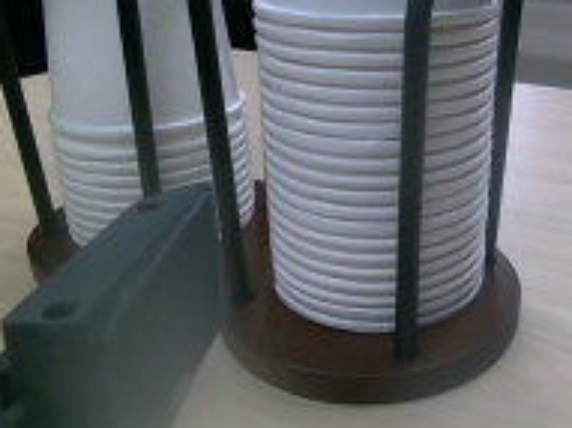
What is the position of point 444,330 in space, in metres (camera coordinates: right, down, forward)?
(0.050, 0.037, 0.203)

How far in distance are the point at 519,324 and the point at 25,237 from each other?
0.724 ft

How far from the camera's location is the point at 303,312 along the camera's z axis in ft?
0.708

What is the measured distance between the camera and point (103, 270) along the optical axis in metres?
0.078

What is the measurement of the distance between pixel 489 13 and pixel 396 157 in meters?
0.049

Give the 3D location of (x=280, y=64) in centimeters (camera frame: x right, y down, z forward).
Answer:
(-0.1, -4.2, 18.4)

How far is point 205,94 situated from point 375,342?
0.091 meters

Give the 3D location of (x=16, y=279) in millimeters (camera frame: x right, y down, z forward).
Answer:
(-104, 25, 284)

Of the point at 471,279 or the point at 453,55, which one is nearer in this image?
the point at 453,55

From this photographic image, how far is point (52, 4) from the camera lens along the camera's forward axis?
0.243 meters

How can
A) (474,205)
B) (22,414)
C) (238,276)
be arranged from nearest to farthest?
(22,414)
(474,205)
(238,276)

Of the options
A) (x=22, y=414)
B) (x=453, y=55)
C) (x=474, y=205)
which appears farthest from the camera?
(x=474, y=205)

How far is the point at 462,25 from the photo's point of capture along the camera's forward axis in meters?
0.169

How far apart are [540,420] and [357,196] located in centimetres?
8.3

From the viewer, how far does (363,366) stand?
0.630ft

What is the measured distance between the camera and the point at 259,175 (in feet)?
1.260

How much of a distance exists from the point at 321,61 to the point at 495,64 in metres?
0.067

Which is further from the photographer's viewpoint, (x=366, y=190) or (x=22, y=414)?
(x=366, y=190)

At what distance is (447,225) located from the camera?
194 millimetres

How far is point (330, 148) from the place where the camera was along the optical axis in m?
0.183

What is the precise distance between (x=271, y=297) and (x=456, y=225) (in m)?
0.070

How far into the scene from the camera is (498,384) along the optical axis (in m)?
0.195
